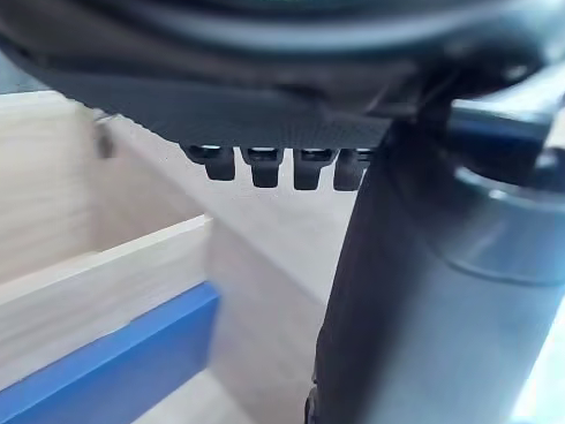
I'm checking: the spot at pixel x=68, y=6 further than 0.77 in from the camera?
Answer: yes
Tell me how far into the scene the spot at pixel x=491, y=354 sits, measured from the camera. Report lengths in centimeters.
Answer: The camera is 4.8 cm from the spot at pixel x=491, y=354.
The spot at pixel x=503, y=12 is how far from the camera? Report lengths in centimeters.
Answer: Close to 4.0 cm.
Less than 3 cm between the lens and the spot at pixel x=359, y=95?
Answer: no
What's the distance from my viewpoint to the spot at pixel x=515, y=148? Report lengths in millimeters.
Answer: About 46 mm from the camera.
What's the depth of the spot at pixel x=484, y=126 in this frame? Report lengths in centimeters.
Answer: About 4.6 cm.
